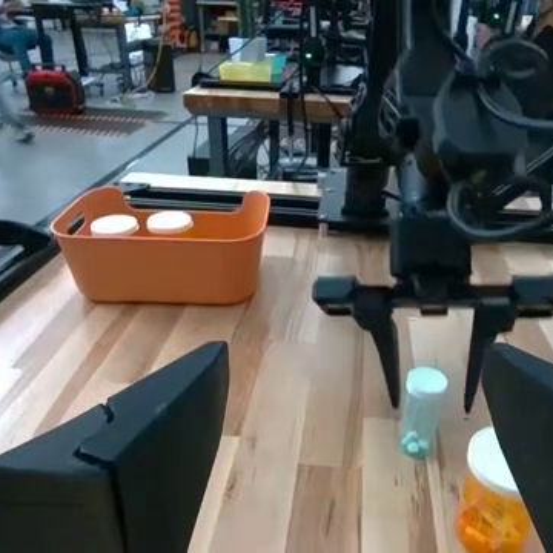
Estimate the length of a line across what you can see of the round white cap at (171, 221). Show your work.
True size ≈ 4.8 cm
Opposite edges: (146, 221), (192, 221)
Size in pixels = 192 - 146 = 46 px
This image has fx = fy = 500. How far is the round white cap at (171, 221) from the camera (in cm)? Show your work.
Depth = focal length * true size / size in pixels = 500 * 4.8 / 46 = 52.2 cm
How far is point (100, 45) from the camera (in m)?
5.133
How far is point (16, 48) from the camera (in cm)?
449.1
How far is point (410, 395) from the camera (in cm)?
32.3
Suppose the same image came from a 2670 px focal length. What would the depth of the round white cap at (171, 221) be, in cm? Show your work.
Depth = focal length * true size / size in pixels = 2670 * 4.8 / 46 = 278.6 cm
